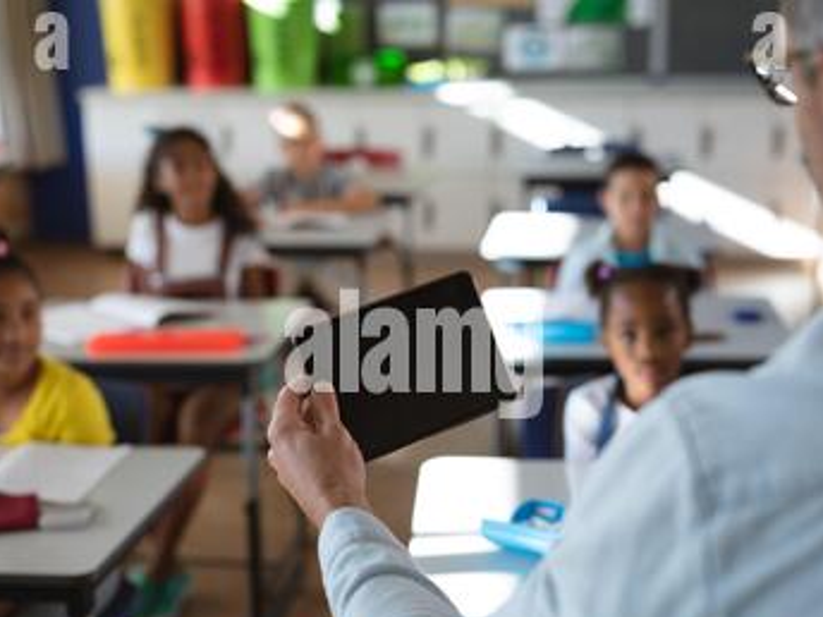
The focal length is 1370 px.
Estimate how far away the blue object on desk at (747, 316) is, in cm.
350.6
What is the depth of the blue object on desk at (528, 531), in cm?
189.1
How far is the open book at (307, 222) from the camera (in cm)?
489.5
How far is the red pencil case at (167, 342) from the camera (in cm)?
319.7
